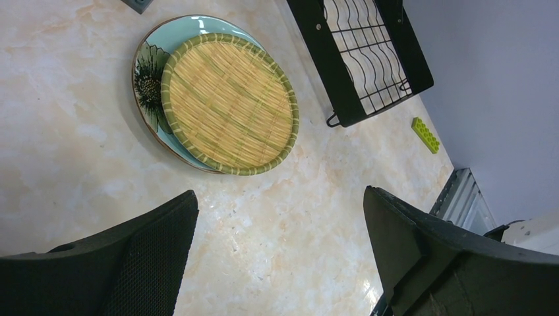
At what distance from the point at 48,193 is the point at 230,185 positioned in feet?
0.568

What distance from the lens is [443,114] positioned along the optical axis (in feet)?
2.436

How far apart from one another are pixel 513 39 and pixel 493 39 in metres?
0.035

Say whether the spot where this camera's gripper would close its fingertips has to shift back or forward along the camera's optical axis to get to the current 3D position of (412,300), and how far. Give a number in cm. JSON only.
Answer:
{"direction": "back", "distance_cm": 5.4}

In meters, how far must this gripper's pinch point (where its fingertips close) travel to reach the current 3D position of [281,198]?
0.242

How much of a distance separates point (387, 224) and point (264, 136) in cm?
26.2

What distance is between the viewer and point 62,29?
0.276 m

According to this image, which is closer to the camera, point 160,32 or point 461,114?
point 160,32

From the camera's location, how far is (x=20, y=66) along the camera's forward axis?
0.252 meters

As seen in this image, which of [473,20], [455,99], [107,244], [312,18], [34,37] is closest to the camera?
[107,244]

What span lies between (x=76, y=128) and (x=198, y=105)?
0.118m

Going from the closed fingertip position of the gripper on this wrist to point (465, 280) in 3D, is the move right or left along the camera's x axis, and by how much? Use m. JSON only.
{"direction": "right", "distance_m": 0.043}

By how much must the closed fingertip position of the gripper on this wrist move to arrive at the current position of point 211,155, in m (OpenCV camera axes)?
(-0.079, -0.023, 0.160)

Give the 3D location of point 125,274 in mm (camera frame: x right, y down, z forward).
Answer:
(-45, 33, 79)

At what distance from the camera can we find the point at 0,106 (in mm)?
238

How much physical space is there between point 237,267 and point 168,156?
0.492ft

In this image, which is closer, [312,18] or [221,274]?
[221,274]

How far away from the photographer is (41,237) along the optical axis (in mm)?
235

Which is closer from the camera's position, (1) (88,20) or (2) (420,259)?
(2) (420,259)

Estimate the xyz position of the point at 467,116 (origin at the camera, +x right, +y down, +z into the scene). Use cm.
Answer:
(45.8, -10.5, 70.7)

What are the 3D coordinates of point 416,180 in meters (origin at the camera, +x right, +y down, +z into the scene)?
(0.280, 0.048, 0.603)

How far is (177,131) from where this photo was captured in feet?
0.947

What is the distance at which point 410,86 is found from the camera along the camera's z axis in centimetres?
62.5

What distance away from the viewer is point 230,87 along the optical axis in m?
0.354

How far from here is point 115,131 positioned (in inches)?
11.23

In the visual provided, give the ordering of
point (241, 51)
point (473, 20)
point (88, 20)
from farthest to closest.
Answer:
1. point (473, 20)
2. point (241, 51)
3. point (88, 20)

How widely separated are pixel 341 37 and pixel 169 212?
490 millimetres
